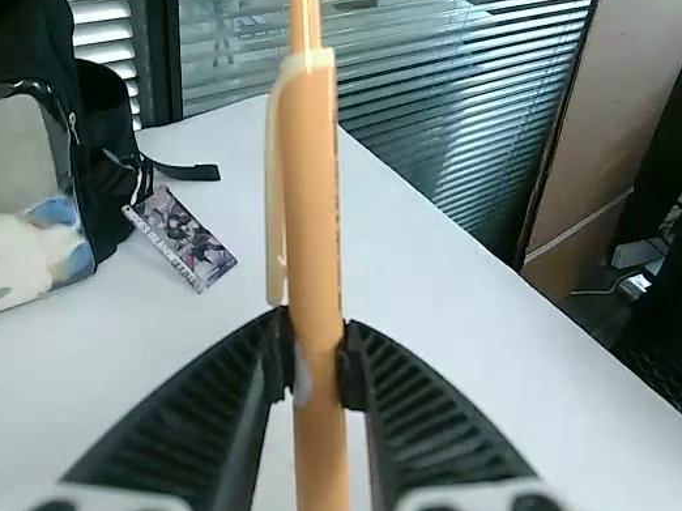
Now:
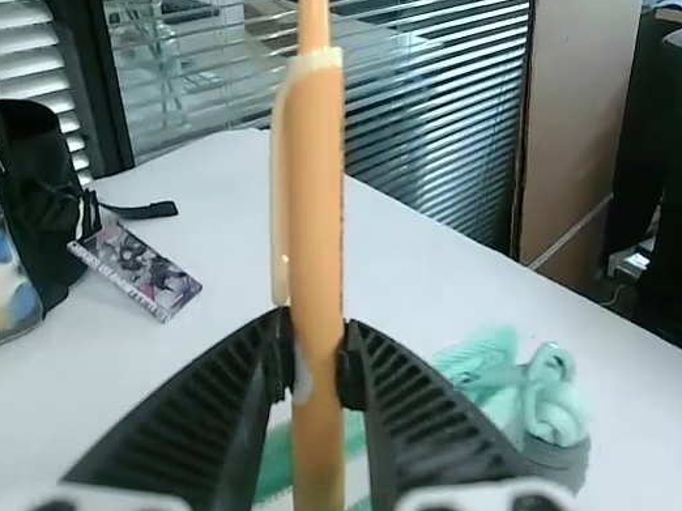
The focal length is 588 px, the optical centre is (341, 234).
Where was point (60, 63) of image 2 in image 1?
[127, 12]
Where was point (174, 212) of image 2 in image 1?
[217, 177]
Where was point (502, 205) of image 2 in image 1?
[523, 184]
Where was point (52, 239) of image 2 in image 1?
[110, 204]
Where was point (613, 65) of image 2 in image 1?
[662, 64]
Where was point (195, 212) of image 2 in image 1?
[236, 178]
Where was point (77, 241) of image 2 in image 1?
[131, 206]
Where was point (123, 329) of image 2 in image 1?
[165, 293]
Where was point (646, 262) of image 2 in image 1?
[647, 284]
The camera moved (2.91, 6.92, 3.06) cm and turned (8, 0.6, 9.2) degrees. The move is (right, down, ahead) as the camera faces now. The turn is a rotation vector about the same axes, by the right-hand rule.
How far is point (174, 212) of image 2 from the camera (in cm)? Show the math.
Same point in image 1: (217, 177)
Lens distortion: small
Corrected for the turn = (217, 177) rotated by (-8, -0.6, -9.2) degrees = (210, 280)
Shift in y = 280 − 212 = 68 px
Pixels from centre = 280 − 234 = 46 px
Depth = (focal length × move down − pixels from centre × move ahead) ÷ shift = (588 × 6.92 − 46 × 3.06) ÷ 68 = (4068.96 − 140.76) ÷ 68 = 3928.2 ÷ 68 = 57.8 cm
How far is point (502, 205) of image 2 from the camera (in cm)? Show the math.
Same point in image 1: (523, 184)
Lens distortion: small
Corrected for the turn = (523, 184) rotated by (-8, -0.6, -9.2) degrees = (512, 238)
Shift in y = 238 − 205 = 33 px
Pixels from centre = 238 − 234 = 4 px
Depth = (focal length × move down − pixels from centre × move ahead) ÷ shift = (588 × 6.92 − 4 × 3.06) ÷ 33 = (4068.96 − 12.24) ÷ 33 = 4056.72 ÷ 33 = 122.9 cm
